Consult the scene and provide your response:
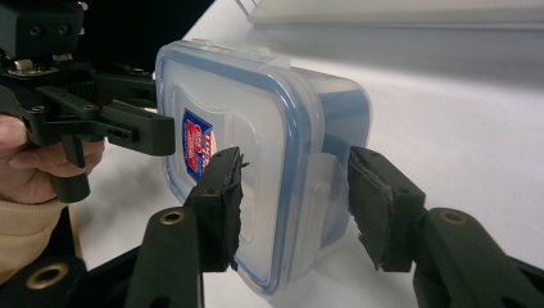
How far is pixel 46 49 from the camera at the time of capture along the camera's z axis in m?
0.182

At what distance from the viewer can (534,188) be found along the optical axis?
116mm

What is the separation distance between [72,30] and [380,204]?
221 millimetres

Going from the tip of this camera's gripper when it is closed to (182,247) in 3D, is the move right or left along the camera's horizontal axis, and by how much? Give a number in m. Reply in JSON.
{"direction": "left", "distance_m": 0.027}

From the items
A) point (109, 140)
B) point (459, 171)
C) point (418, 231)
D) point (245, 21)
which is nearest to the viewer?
point (418, 231)

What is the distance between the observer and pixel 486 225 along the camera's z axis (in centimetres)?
11.8

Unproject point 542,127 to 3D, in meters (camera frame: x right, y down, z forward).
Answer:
(0.122, -0.012, 0.125)

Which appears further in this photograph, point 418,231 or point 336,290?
point 336,290

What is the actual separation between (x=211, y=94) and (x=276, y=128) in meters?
0.058

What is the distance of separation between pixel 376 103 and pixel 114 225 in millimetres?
268

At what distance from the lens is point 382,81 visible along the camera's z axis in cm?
18.6

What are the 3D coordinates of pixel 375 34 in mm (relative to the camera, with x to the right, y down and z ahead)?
(80, -92, 211)

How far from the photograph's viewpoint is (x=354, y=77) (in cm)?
20.1

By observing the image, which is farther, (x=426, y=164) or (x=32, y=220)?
(x=32, y=220)

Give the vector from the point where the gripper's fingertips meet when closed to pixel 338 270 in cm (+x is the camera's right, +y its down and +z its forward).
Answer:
(2.5, 5.1, 3.0)

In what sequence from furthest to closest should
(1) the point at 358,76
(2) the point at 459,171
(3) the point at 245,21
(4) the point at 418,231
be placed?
(3) the point at 245,21 > (1) the point at 358,76 > (2) the point at 459,171 > (4) the point at 418,231

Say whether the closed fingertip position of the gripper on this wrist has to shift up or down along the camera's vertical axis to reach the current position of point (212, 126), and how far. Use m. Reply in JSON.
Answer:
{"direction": "up", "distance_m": 0.022}

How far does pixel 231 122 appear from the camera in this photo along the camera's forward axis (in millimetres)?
117

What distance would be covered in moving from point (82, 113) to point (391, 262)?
163 mm

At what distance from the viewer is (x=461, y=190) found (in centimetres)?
13.0

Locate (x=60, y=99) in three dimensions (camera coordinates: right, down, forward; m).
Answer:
(-0.120, -0.032, 0.158)

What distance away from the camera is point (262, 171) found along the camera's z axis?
0.098 m

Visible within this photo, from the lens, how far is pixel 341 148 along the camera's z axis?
9.8 centimetres

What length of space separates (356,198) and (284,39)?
229 mm

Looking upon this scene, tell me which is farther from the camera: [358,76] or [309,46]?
[309,46]

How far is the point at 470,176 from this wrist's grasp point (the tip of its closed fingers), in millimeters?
87

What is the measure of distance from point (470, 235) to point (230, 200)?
0.057 metres
